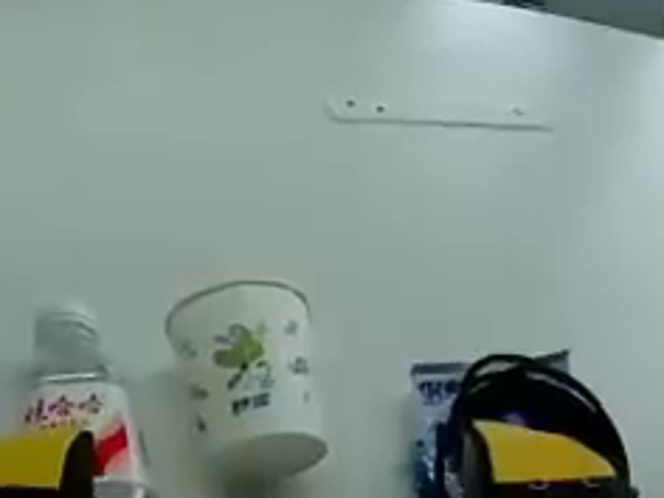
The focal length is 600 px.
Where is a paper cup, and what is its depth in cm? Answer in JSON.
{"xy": [249, 378], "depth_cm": 23.9}
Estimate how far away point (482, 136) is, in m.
0.622
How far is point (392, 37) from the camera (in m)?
0.883
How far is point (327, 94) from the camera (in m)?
0.653
